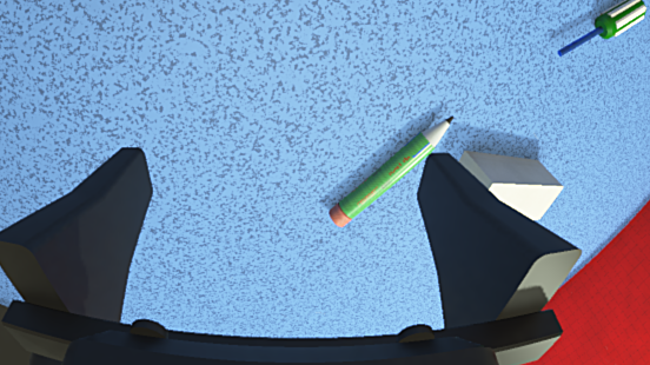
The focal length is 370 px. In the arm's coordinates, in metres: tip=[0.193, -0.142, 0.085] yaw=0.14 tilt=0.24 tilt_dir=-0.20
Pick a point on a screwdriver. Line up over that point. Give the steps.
Screwdriver: pixel (612, 21)
Where the gripper would land: (239, 33)
Gap right in the image ≈ 0.273 m
Gap up in the image ≈ 0.020 m
Image right, in the arm's axes = (cos(yaw), sin(yaw)) = (cos(0.14), sin(0.14)) = (0.990, 0.140)
Image up, in the arm's axes = (-sin(yaw), cos(yaw)) = (-0.140, 0.990)
Move = gap right · image right + gap up · image up = 0.273 · (0.990, 0.140) + 0.020 · (-0.140, 0.990) = (0.267, 0.058) m
Goal = tip + move = (0.193, -0.142) + (0.267, 0.058) = (0.460, -0.084) m
Distance to move = √(0.267² + 0.058²) = 0.273 m
Lined up already (within 0.02 m)? 0.273 ≥ 0.02, so no
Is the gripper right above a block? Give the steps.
Block: pixel (515, 180)
Where the gripper would land: (239, 33)
Gap right in the image ≈ 0.192 m
Gap up in the image ≈ -0.105 m
Image right, in the arm's axes = (cos(yaw), sin(yaw)) = (cos(0.14), sin(0.14)) = (0.990, 0.140)
Image up, in the arm's axes = (-sin(yaw), cos(yaw)) = (-0.140, 0.990)
Move = gap right · image right + gap up · image up = 0.192 · (0.990, 0.140) + (-0.105) · (-0.140, 0.990) = (0.205, -0.077) m
Goal = tip + move = (0.193, -0.142) + (0.205, -0.077) = (0.398, -0.219) m
Distance to move = √(0.205² + (-0.077)²) = 0.219 m
Lined up (within 0.02 m)? 0.219 ≥ 0.02, so no
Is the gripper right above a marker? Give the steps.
Marker: pixel (387, 174)
Where the gripper would land: (239, 33)
Gap right in the image ≈ 0.089 m
Gap up in the image ≈ -0.094 m
Image right, in the arm's axes = (cos(yaw), sin(yaw)) = (cos(0.14), sin(0.14)) = (0.990, 0.140)
Image up, in the arm's axes = (-sin(yaw), cos(yaw)) = (-0.140, 0.990)
Move = gap right · image right + gap up · image up = 0.089 · (0.990, 0.140) + (-0.094) · (-0.140, 0.990) = (0.101, -0.081) m
Goal = tip + move = (0.193, -0.142) + (0.101, -0.081) = (0.294, -0.223) m
Distance to move = √(0.101² + (-0.081)²) = 0.129 m
Lined up (within 0.02 m)? 0.129 ≥ 0.02, so no
